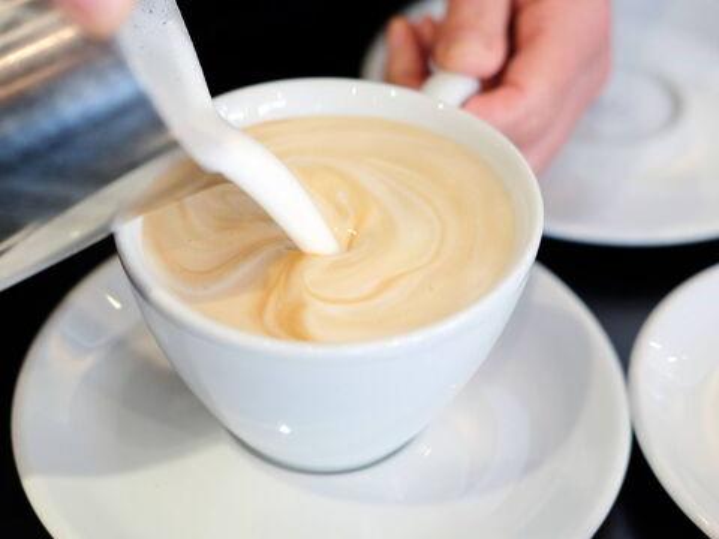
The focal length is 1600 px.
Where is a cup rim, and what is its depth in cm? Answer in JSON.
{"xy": [342, 348], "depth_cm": 36.4}
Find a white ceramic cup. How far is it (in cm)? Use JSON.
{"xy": [337, 376], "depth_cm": 37.0}
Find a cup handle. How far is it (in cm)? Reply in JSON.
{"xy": [451, 87], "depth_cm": 47.9}
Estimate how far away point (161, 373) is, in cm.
45.4
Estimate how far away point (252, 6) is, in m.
0.614
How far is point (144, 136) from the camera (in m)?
0.348
